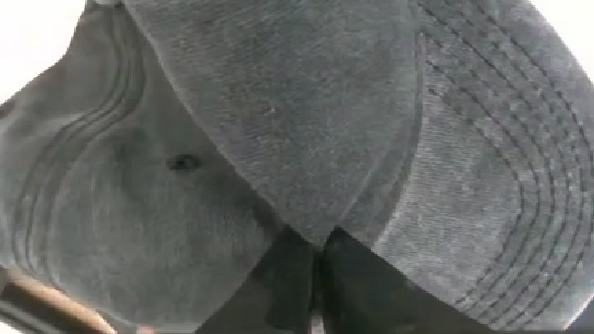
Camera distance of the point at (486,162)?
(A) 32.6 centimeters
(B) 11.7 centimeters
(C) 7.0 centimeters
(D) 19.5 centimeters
(B) 11.7 centimeters
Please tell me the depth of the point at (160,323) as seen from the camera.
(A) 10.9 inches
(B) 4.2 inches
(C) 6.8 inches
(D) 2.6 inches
(B) 4.2 inches
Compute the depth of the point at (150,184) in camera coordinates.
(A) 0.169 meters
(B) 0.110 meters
(B) 0.110 meters
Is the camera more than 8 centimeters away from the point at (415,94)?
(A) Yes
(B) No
(A) Yes
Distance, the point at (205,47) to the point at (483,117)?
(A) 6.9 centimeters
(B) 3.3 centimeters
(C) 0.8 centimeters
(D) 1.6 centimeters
(A) 6.9 centimeters
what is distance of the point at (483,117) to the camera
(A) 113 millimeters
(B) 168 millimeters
(A) 113 millimeters
